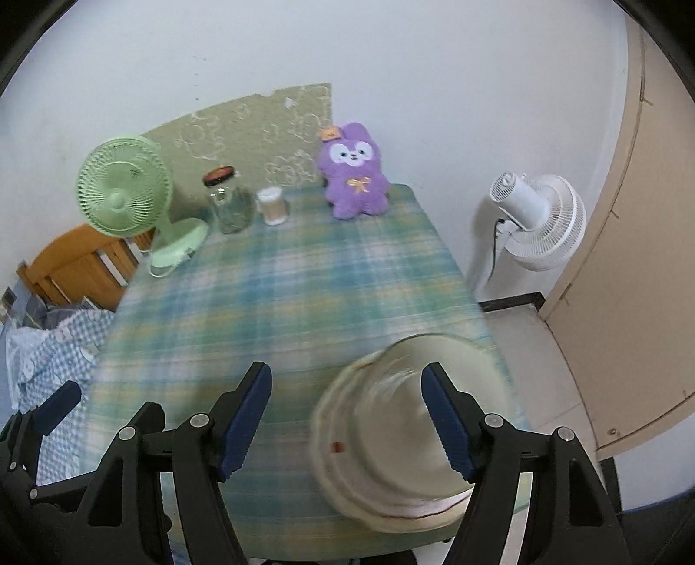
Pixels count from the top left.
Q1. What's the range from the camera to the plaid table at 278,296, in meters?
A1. Its depth is about 0.429 meters.

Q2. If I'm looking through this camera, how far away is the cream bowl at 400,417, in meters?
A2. About 0.171 meters.

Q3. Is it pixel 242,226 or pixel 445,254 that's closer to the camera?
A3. It looks like pixel 445,254 is nearer.

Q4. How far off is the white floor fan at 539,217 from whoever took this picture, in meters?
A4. It's roughly 0.537 meters from the lens.

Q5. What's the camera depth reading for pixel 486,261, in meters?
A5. It's about 0.717 meters away.

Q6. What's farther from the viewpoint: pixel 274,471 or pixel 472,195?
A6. Pixel 472,195, it's more distant.

